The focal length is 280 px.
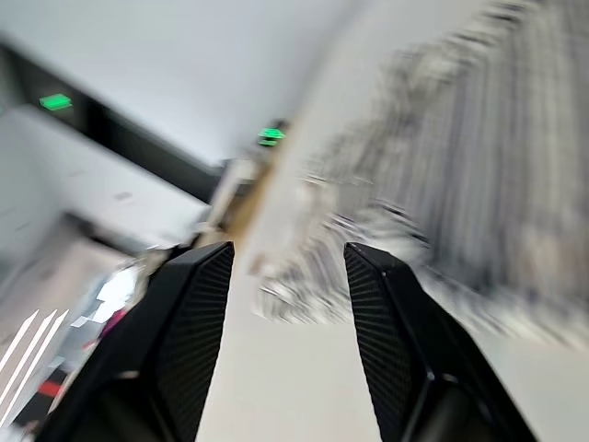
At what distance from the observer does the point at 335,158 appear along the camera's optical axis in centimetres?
40.8

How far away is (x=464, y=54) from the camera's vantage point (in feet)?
0.836

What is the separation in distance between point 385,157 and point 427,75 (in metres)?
0.099

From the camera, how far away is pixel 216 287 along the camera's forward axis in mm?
85

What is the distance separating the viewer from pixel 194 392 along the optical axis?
6.7 cm

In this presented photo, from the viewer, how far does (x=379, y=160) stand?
0.294 meters

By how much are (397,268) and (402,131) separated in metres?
0.252

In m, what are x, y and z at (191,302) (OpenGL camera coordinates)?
(-0.025, -0.016, -0.066)

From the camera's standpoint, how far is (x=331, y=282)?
255 mm

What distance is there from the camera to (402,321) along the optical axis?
5.9cm

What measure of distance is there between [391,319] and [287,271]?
0.296 m

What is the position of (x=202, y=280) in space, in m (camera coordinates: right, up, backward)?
(-0.025, -0.012, -0.074)

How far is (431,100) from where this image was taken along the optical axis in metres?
0.266

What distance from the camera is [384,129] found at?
0.321 meters

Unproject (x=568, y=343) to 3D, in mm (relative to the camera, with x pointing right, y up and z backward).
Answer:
(108, -43, -109)
